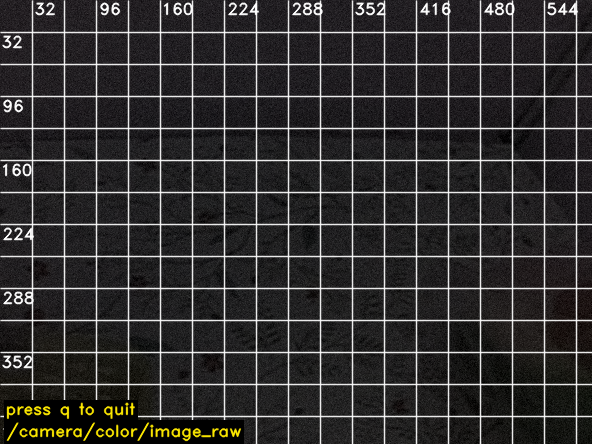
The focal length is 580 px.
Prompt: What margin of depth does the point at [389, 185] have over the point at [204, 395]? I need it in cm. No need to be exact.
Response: The difference in camera distance, the point at [389, 185] minus the point at [204, 395], is 22 cm.

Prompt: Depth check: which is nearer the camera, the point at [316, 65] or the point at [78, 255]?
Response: Comparing how far the point at [316, 65] and the point at [78, 255] are from the camera, the nearer is the point at [78, 255].

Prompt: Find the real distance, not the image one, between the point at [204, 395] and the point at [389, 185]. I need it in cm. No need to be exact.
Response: The point at [389, 185] lies at a distance from the point at [204, 395] of about 31 cm.

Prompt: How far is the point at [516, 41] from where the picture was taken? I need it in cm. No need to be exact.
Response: Seen from the camera, the point at [516, 41] lies at a depth of 65 cm.

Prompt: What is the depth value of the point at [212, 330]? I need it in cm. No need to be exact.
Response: The point at [212, 330] sits 41 cm from the camera.

